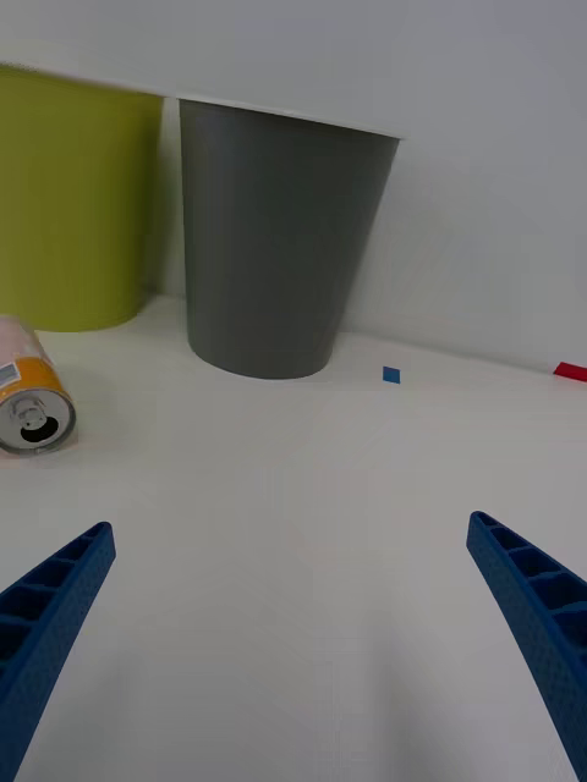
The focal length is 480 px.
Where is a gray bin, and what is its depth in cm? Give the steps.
Position in the image: (275, 237)
Endpoints: (242, 374), (290, 117)
Size in the image = √((290 − 242)² + (374 − 117)²) = 261 px
Actual size ≈ 22.5 cm
Depth = focal length × actual size / size in the image = 480 × 22.5 / 261 = 41.4 cm
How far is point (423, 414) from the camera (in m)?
0.461
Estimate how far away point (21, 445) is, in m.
0.314
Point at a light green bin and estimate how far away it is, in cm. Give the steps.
Position in the image: (76, 183)
Endpoints: (56, 330), (81, 83)
Size in the image = √((81 − 56)² + (330 − 83)²) = 248 px
Actual size ≈ 22.4 cm
Depth = focal length × actual size / size in the image = 480 × 22.4 / 248 = 43.4 cm
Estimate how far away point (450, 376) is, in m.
0.552
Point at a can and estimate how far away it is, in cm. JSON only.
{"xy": [33, 408], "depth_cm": 30.7}
